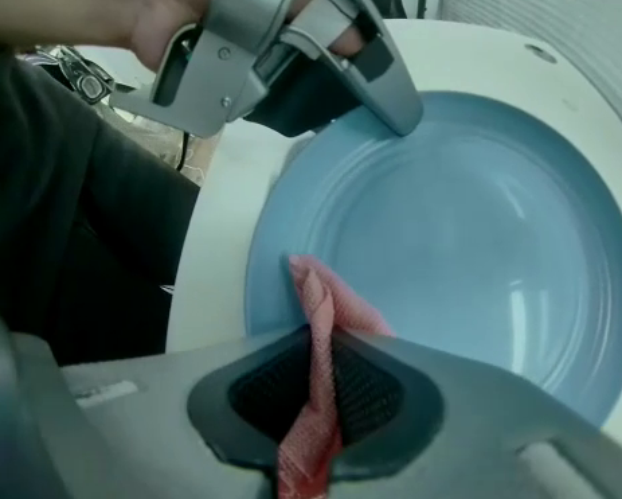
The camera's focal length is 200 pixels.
**How far would I have to move to get from the surface at (x=456, y=109) to the surface at (x=263, y=323) in a straight line? Answer in centimeters. Leave out the unit.**
19.2

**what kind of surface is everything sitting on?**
a white surface with rounded edges

**If you measured straight from the red cloth at (x=328, y=315) to the surface at (x=157, y=206) with a ruler, what would you get? Answer in centimeters. Leave out the unit.**
29.3

**From where the camera sits, does the red cloth at (x=328, y=315) lie nearer than the surface at (x=227, y=78)? True or false?**
False

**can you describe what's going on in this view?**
a gripper at the bottom is holding a pinkish-red cloth over a round blue plate on a white surface. at the top, a hand is using another grey gripper near the plate's rim. someone in dark clothes is on the left.

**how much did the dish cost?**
i can't tell what it cost from a photo.

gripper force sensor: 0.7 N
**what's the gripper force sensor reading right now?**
it's reading 0.7 N.

**how far is it the surface at (x=352, y=100) to the surface at (x=214, y=100)
Answer in centimeters. Leave out the unit.**
8.1

